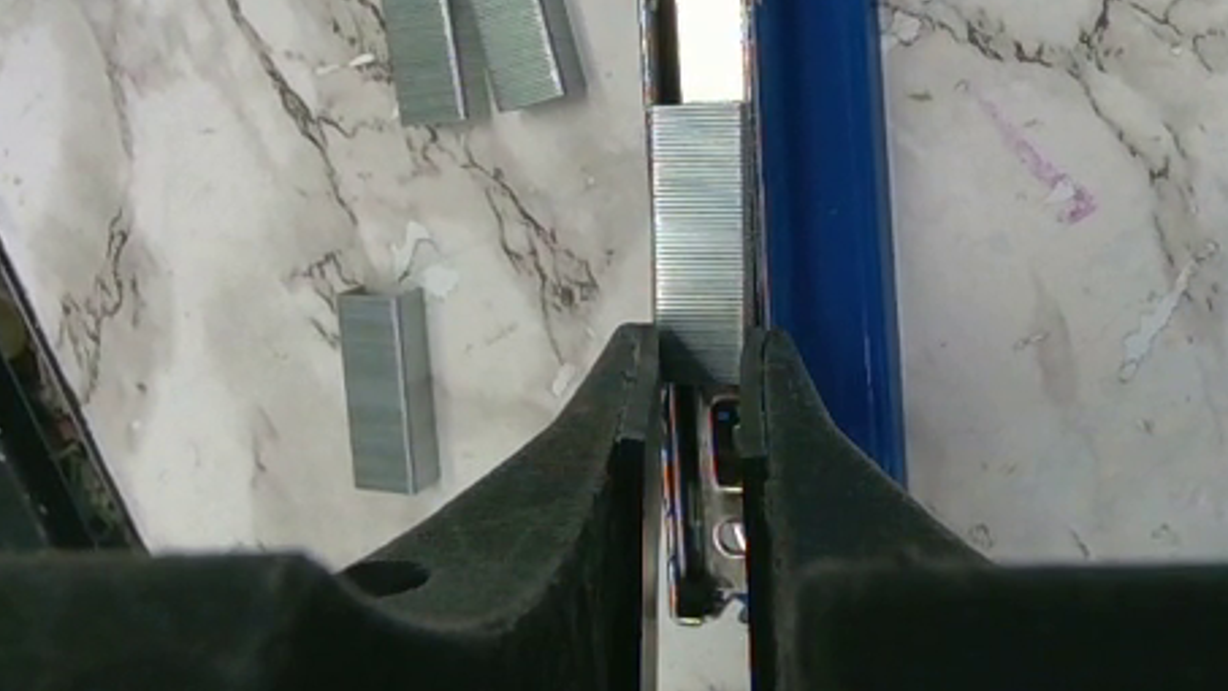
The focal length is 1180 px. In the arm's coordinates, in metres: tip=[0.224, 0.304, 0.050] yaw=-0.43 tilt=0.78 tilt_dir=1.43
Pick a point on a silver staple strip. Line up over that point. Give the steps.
Silver staple strip: at (700, 237)
Where the gripper would land: (767, 310)
Error right in the picture ≈ -0.002 m
Error up in the picture ≈ 0.014 m
Picture right, in the arm's axes = (cos(yaw), sin(yaw)) = (cos(-0.43), sin(-0.43)) = (0.909, -0.417)
Picture up, in the arm's axes = (-sin(yaw), cos(yaw)) = (0.417, 0.909)
Move = error right × picture right + error up × picture up = -0.002 × (0.909, -0.417) + 0.014 × (0.417, 0.909) = (0.004, 0.014) m
Target = tip + move = (0.224, 0.304) + (0.004, 0.014) = (0.228, 0.318) m
Distance to move = √(0.004² + 0.014²) = 0.015 m
Lined up already (within 0.02 m)? 0.015 < 0.02, so yes
